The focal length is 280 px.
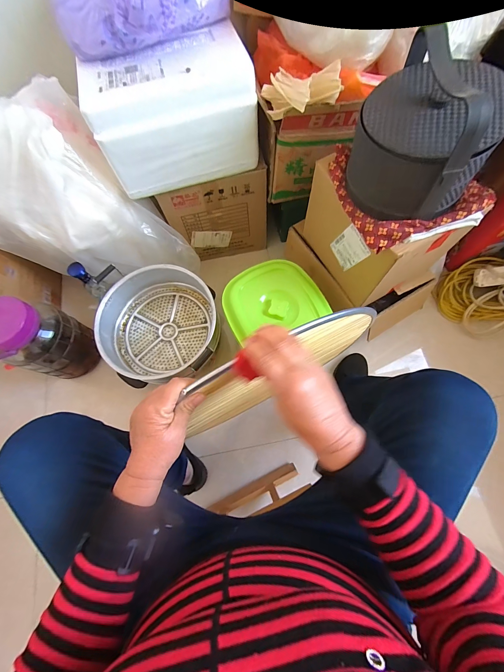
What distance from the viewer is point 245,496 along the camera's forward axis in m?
0.760

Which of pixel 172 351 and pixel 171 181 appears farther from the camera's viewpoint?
pixel 172 351

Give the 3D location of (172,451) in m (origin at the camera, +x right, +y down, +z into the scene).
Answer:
(-0.097, 0.141, 0.342)

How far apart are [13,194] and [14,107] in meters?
0.164

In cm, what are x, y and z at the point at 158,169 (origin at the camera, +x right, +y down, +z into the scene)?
(-21.5, -38.3, 64.2)

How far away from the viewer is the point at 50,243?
2.302ft

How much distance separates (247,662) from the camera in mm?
192

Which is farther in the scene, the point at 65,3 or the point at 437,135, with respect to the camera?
the point at 65,3

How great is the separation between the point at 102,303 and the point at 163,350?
0.207 metres

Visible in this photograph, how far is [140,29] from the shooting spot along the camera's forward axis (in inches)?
19.91

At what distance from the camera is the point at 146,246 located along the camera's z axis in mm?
833

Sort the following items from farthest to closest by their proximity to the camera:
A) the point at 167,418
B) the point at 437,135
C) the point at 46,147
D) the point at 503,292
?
the point at 503,292 > the point at 46,147 > the point at 437,135 > the point at 167,418

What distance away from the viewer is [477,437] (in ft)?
1.205

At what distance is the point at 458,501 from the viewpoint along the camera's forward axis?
36.8cm

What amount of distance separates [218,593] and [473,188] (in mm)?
735

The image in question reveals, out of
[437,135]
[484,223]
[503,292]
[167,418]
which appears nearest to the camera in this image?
[167,418]

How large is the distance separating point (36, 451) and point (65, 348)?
42.4 cm

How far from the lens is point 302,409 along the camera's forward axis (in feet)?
0.976

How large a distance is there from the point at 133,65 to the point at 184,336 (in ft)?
1.995

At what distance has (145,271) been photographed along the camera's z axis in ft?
2.592

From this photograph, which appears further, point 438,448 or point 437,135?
point 437,135

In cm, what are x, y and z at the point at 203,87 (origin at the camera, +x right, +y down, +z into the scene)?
(-9.3, -47.9, 53.9)

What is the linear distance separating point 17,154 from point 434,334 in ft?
4.037
